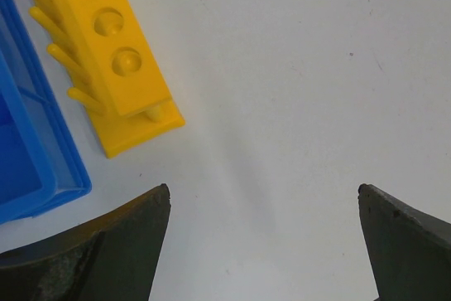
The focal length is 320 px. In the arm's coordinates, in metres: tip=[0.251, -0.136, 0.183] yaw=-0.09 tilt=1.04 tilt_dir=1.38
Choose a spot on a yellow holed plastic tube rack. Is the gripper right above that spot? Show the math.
Yellow holed plastic tube rack: at (83, 8)
Going straight down, the gripper lands at: (236, 200)
Offset right in the image ~ -0.116 m
Offset up in the image ~ 0.133 m
Image right, in the arm's axes = (cos(yaw), sin(yaw)) = (cos(-0.09), sin(-0.09)) = (0.996, -0.090)
Image up, in the arm's axes = (-sin(yaw), cos(yaw)) = (0.090, 0.996)
Move = offset right * image right + offset up * image up = -0.116 * (0.996, -0.090) + 0.133 * (0.090, 0.996) = (-0.104, 0.143) m
Goal = tip + move = (0.251, -0.136) + (-0.104, 0.143) = (0.147, 0.007) m
Length of the move = sqrt((-0.104)**2 + 0.143**2) = 0.177 m
Lined up (within 0.02 m)? 0.177 >= 0.02, so no
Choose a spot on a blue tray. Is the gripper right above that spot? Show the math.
Blue tray: at (43, 173)
Going straight down, the gripper lands at: (236, 200)
Offset right in the image ~ -0.133 m
Offset up in the image ~ 0.015 m
Image right, in the arm's axes = (cos(yaw), sin(yaw)) = (cos(-0.09), sin(-0.09)) = (0.996, -0.090)
Image up, in the arm's axes = (-sin(yaw), cos(yaw)) = (0.090, 0.996)
Move = offset right * image right + offset up * image up = -0.133 * (0.996, -0.090) + 0.015 * (0.090, 0.996) = (-0.131, 0.027) m
Goal = tip + move = (0.251, -0.136) + (-0.131, 0.027) = (0.120, -0.109) m
Length of the move = sqrt((-0.131)**2 + 0.027**2) = 0.134 m
Lined up (within 0.02 m)? 0.134 >= 0.02, so no
